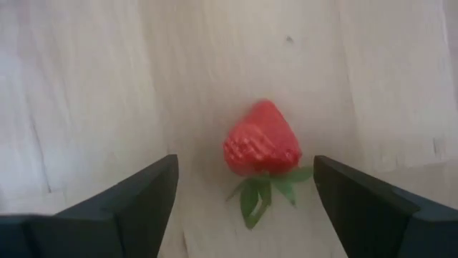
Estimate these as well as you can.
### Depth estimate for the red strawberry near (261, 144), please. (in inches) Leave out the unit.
3.7

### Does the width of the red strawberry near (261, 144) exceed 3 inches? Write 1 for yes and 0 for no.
0

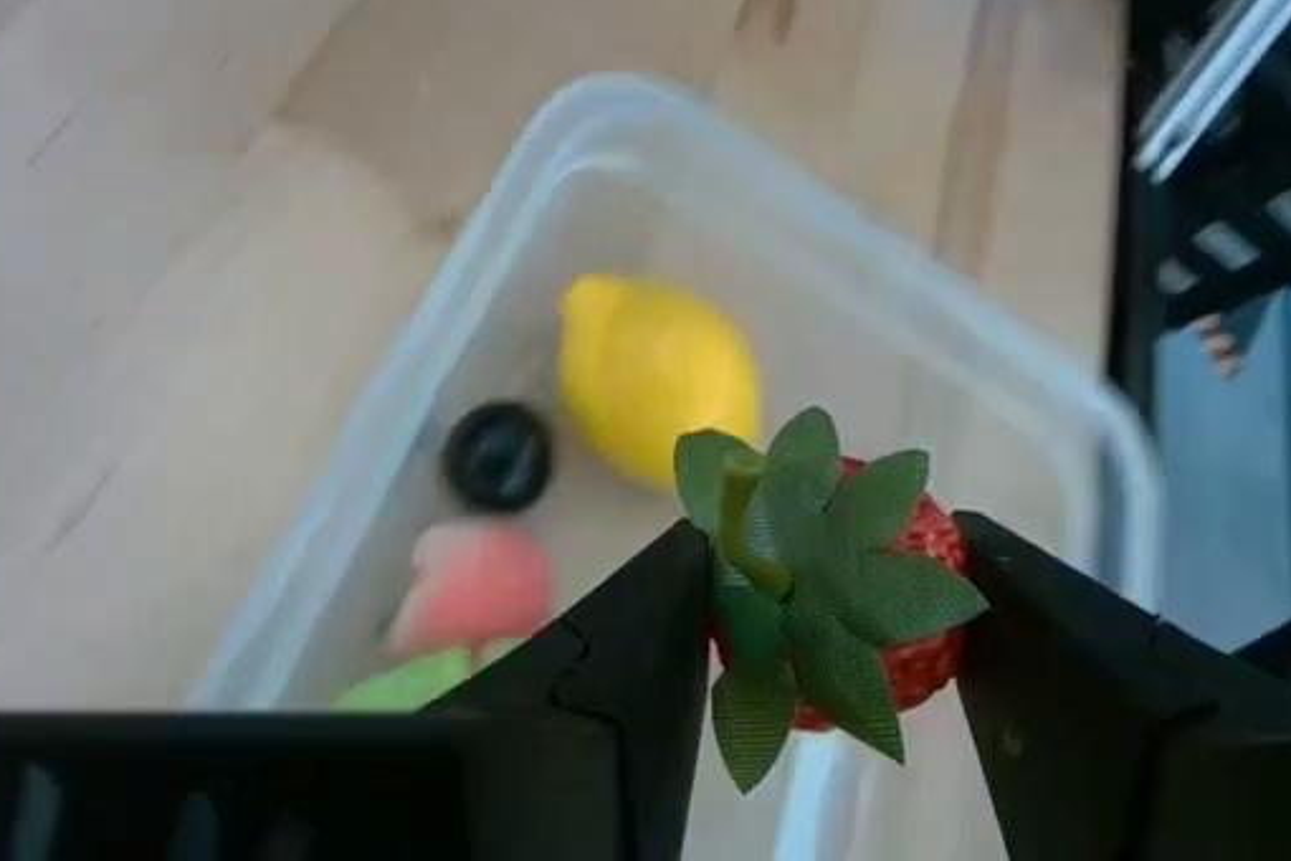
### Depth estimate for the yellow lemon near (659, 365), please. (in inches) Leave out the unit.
6.9

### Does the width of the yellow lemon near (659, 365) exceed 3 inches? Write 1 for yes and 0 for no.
0

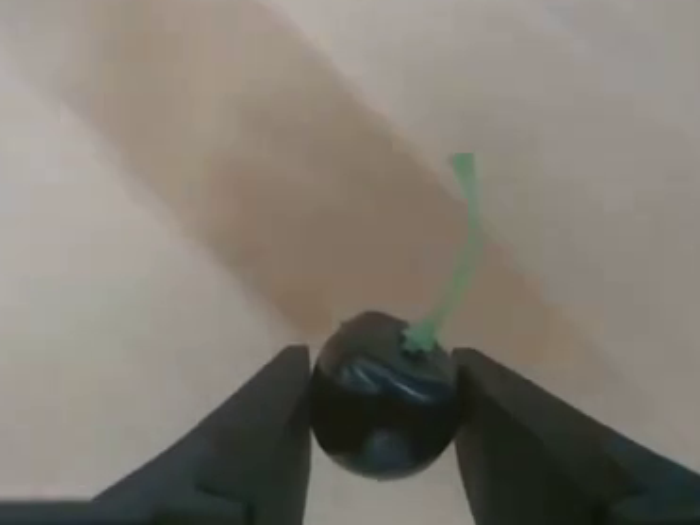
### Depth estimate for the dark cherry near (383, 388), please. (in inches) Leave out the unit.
3.6

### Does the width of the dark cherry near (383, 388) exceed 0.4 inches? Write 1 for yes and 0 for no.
1

